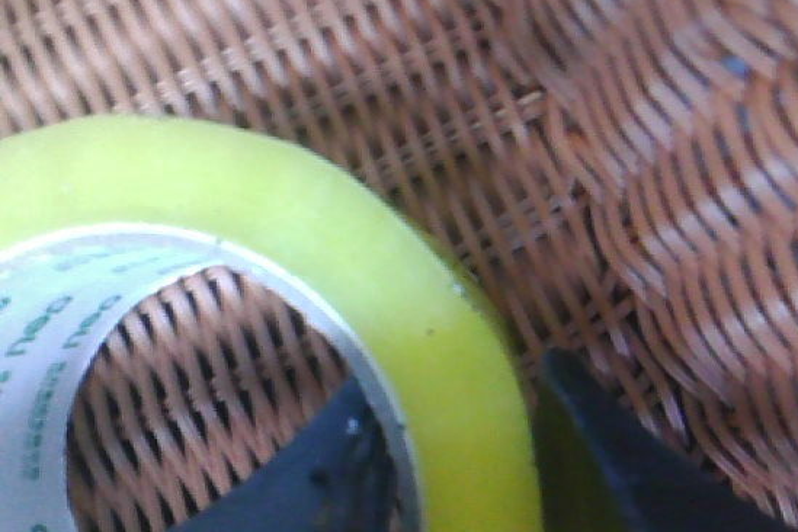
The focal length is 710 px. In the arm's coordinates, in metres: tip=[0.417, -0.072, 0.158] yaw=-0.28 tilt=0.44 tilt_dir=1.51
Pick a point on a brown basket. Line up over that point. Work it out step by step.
Brown basket: at (654, 119)
Going straight down, the gripper lands at: (463, 439)
Error right in the image ~ 0.030 m
Error up in the image ~ 0.053 m
Image right, in the arm's axes = (cos(yaw), sin(yaw)) = (cos(-0.28), sin(-0.28)) = (0.961, -0.276)
Image up, in the arm's axes = (-sin(yaw), cos(yaw)) = (0.276, 0.961)
Move = error right * image right + error up * image up = 0.030 * (0.961, -0.276) + 0.053 * (0.276, 0.961) = (0.043, 0.043) m
Goal = tip + move = (0.417, -0.072) + (0.043, 0.043) = (0.460, -0.029) m
Length of the move = sqrt(0.043**2 + 0.043**2) = 0.061 m
Lined up before moving (within 0.02 m)? 0.061 >= 0.02, so no
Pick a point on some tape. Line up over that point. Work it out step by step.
Tape: at (121, 205)
Going straight down, the gripper lands at: (463, 439)
Error right in the image ~ -0.044 m
Error up in the image ~ 0.033 m
Image right, in the arm's axes = (cos(yaw), sin(yaw)) = (cos(-0.28), sin(-0.28)) = (0.961, -0.276)
Image up, in the arm's axes = (-sin(yaw), cos(yaw)) = (0.276, 0.961)
Move = error right * image right + error up * image up = -0.044 * (0.961, -0.276) + 0.033 * (0.276, 0.961) = (-0.033, 0.044) m
Goal = tip + move = (0.417, -0.072) + (-0.033, 0.044) = (0.384, -0.028) m
Length of the move = sqrt((-0.033)**2 + 0.044**2) = 0.055 m
Lined up before moving (within 0.02 m)? 0.055 >= 0.02, so no
